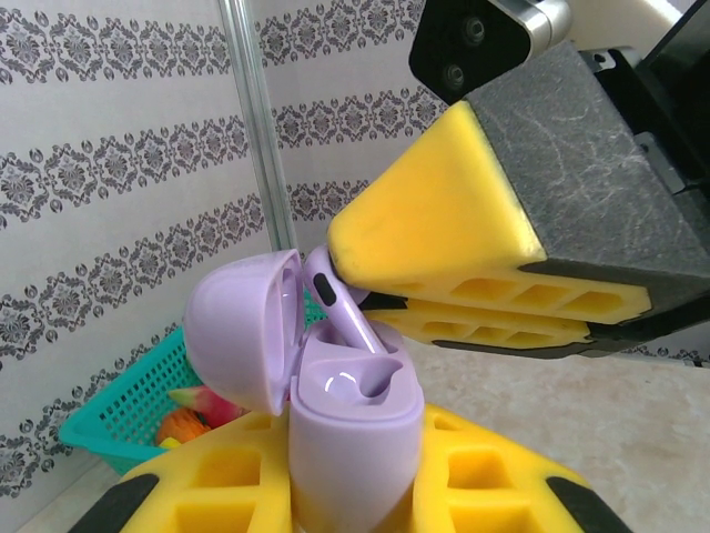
How far is the point at x=216, y=292 located from the point at x=327, y=291? Measure in cm. Reply in plain English.
Estimated: 2.6 centimeters.
How far is it from the point at x=178, y=461 over to the point at x=226, y=63? Measure in cm. Reply in plain English.
I get 76.5 centimeters.
the depth at the point at x=673, y=140? Measure in cm. Reply in plain English.
Its depth is about 9.3 centimeters.
